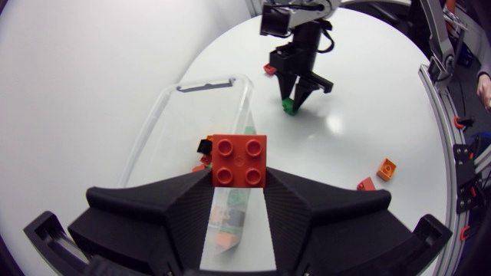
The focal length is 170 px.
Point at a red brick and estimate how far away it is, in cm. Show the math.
Position in the image: (239, 160)
Edge pixels: (212, 161), (265, 161)
Size in the image = 265 - 212 = 53 px
Physical size ~ 3.1 cm
Distance = focal length * physical size / size in the image = 170 * 3.1 / 53 = 9.9 cm
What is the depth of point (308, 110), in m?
0.388
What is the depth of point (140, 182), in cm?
25.6
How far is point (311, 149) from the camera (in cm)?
33.4
